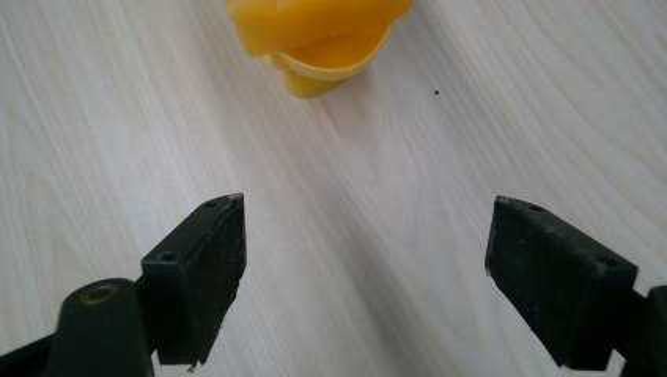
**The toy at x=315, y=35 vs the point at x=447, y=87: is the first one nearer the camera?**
yes

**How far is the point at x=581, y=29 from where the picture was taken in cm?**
19.8 centimetres

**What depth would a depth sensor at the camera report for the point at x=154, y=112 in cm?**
19.1 centimetres

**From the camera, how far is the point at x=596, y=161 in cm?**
18.5 centimetres

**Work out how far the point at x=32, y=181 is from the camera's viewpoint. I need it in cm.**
18.4 centimetres

